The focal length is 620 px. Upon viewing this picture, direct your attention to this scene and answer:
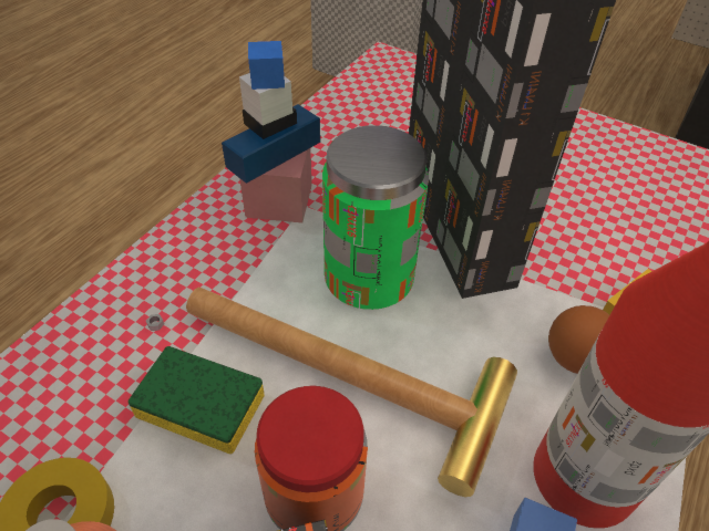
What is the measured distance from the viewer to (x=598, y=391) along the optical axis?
35.0 cm

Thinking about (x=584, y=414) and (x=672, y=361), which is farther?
(x=584, y=414)

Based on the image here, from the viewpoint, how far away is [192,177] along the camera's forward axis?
2.068 m

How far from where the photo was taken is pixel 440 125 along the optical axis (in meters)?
0.547

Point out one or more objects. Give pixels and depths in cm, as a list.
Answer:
- jar [372, 215]: 46.7 cm
- ball [575, 335]: 48.6 cm
- cube [266, 64]: 52.3 cm
- hammer [383, 383]: 48.3 cm

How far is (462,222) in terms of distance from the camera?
1.760 feet

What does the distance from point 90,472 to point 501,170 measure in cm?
36.6

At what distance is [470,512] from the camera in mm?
441

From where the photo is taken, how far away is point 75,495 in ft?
1.391

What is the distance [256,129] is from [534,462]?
37.1 centimetres

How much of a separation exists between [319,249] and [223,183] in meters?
0.147

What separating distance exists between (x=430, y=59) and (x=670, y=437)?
360mm

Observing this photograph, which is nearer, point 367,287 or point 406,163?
point 406,163

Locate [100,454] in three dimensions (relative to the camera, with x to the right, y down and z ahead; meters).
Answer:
(-0.191, 0.142, 0.466)

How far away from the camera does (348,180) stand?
0.456 m

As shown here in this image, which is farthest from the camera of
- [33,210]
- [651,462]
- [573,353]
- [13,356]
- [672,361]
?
[33,210]

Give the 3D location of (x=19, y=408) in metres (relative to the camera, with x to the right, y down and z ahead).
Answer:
(-0.264, 0.113, 0.489)

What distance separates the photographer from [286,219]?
632mm
